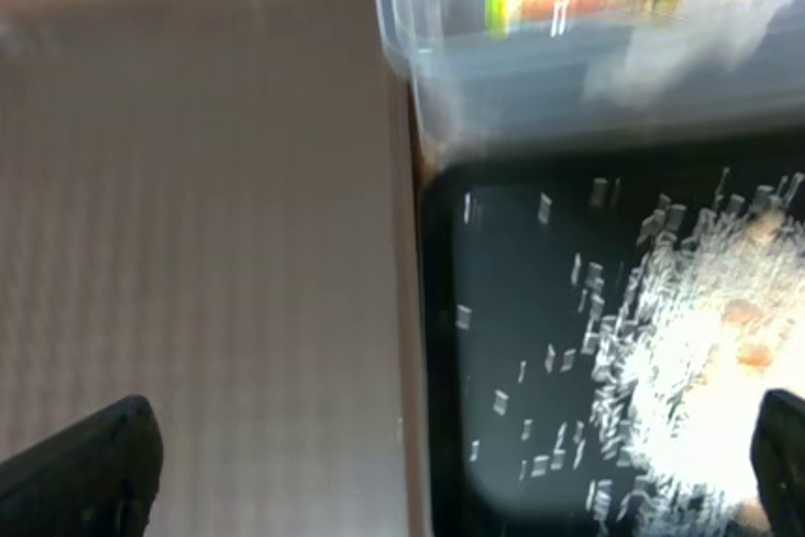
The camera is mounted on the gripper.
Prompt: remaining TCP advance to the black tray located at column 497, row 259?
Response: 200 millimetres forward.

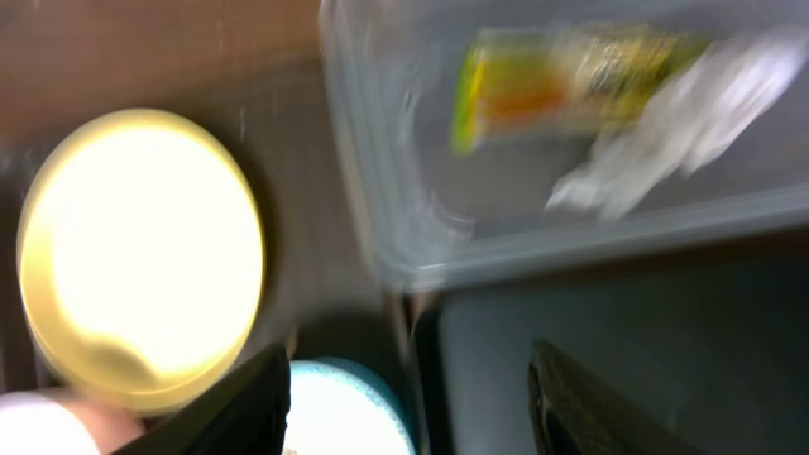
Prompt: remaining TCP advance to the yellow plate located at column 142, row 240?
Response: 185 millimetres forward.

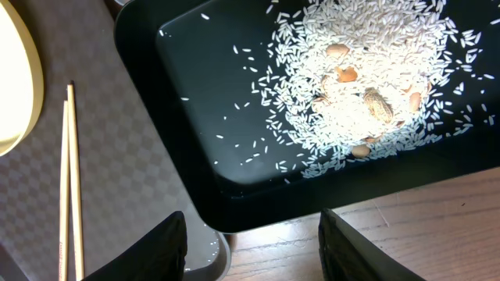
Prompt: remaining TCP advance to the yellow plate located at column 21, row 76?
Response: 170 millimetres forward.

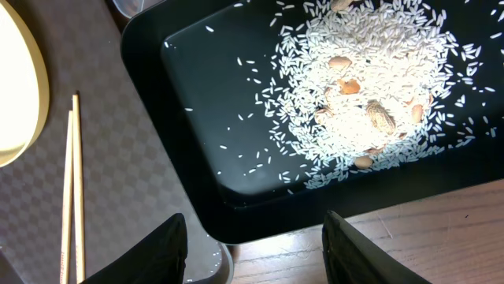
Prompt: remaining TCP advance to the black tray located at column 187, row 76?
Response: 149 millimetres forward.

